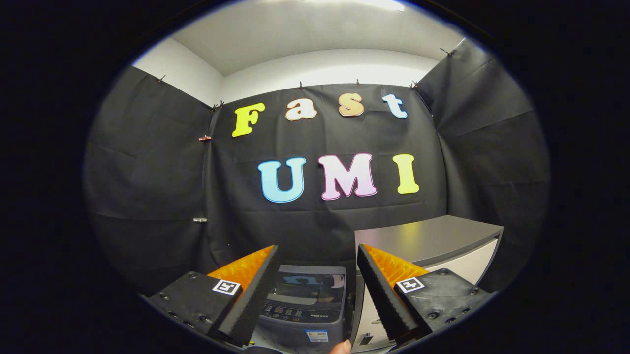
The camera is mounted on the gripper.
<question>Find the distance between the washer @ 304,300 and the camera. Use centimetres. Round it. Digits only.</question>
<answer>32</answer>
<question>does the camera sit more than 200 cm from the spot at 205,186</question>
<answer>no</answer>
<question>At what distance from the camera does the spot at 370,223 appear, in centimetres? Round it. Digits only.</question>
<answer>92</answer>
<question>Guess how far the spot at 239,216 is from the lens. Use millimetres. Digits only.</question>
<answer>972</answer>
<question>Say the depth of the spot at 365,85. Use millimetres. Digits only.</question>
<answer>1081</answer>
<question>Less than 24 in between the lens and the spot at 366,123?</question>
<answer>no</answer>
